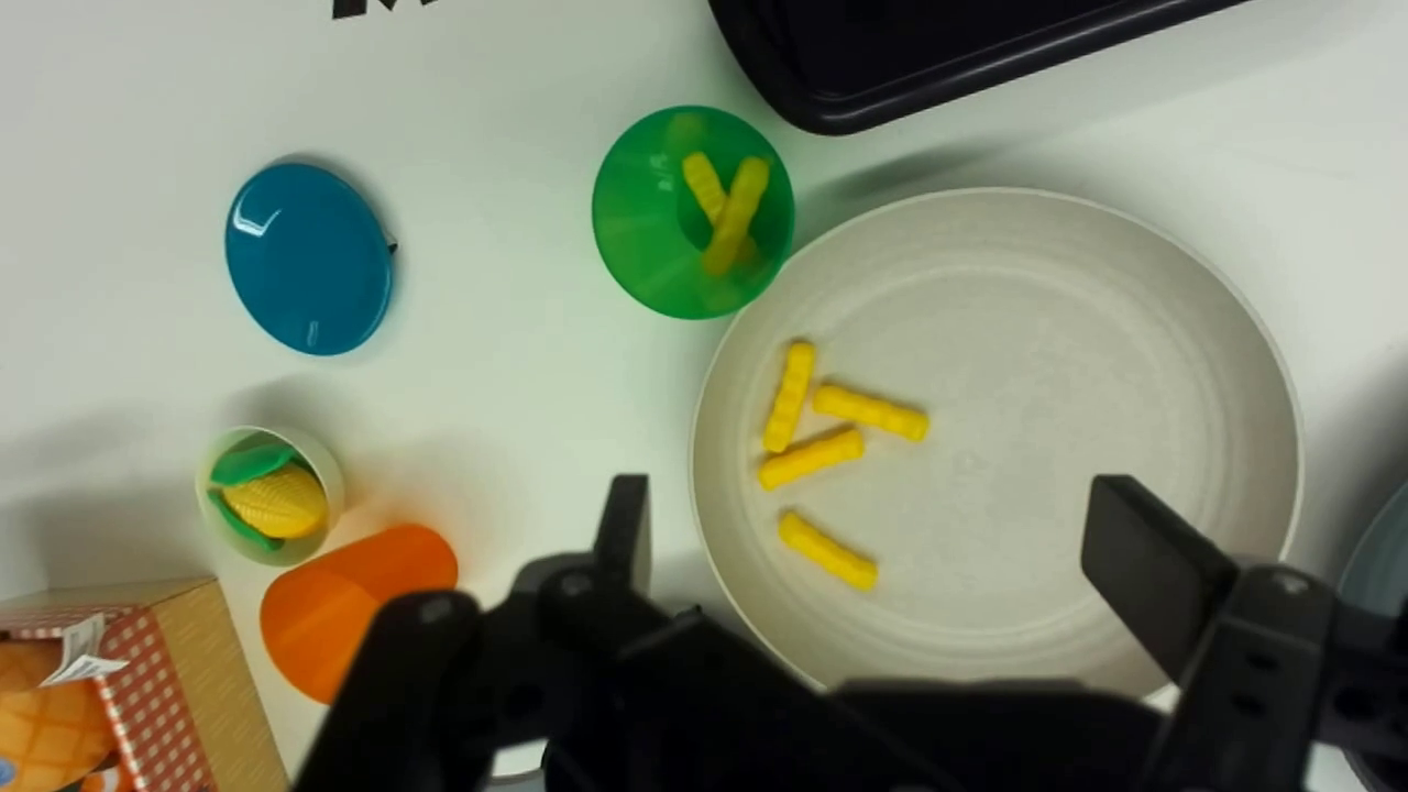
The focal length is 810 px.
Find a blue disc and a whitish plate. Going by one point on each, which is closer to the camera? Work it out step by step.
Blue disc: pixel (311, 257), depth ≈ 41.9 cm
Whitish plate: pixel (1188, 330), depth ≈ 33.9 cm
Depths: 33.9 < 41.9
Closer to the camera: whitish plate
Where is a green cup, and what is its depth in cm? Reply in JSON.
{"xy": [649, 257], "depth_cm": 34.3}
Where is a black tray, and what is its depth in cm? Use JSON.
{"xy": [967, 81], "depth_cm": 31.4}
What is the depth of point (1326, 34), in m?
0.31
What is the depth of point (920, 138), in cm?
34.8
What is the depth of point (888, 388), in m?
0.38
